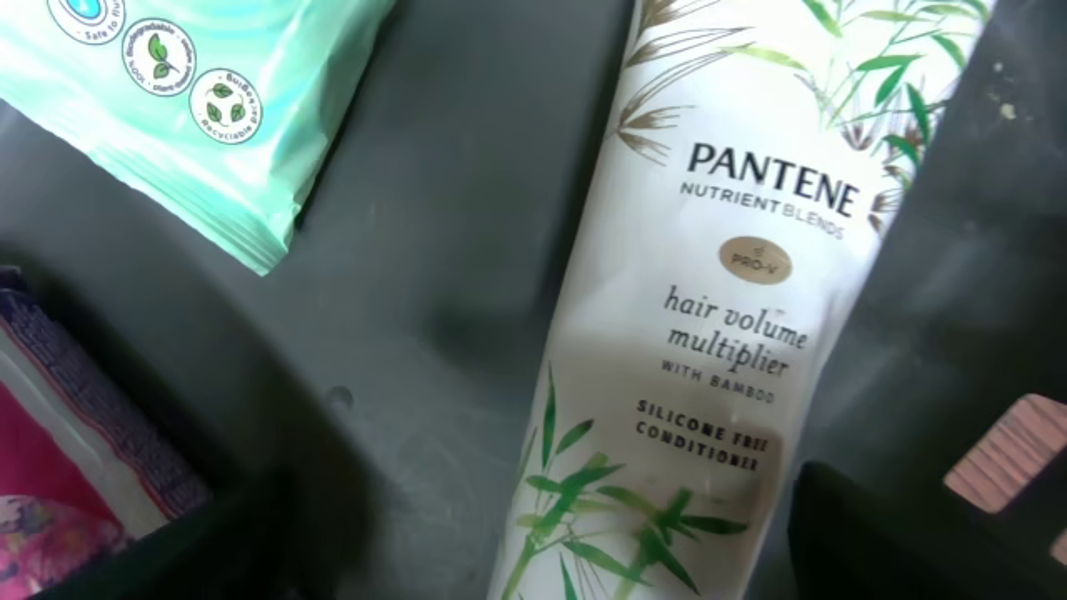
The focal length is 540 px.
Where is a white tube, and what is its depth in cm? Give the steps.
Location: (784, 94)
Edge pixels: (574, 256), (841, 327)
Span in pixels = √((841 - 574)² + (327 - 256)²) = 276 px
Physical span ≈ 5.4 cm
Depth = focal length × physical span / span in pixels = 540 × 5.4 / 276 = 10.6 cm
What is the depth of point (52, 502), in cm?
10.5
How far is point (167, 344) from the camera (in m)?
0.139
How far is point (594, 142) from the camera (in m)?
0.128
